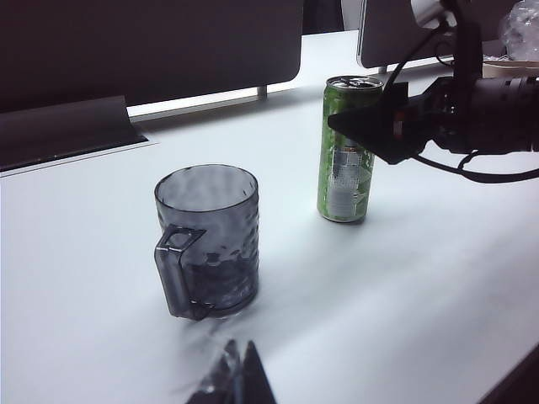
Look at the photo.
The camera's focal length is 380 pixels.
how far is the can at column 345, row 174 in front of gripper along the direction its pointing
[centimeters]
Answer:
approx. 27.3 cm
Is the cup at column 206, row 250 still farther away than 7 cm along the line the tool tip is pointing?
Answer:
yes
How far do I need to slide sideways to line up with the can at column 345, row 174? [centimeters]
Answer:
right: 7.4 cm
gripper to the cup at column 206, row 250: go left or go right?
Answer:
left
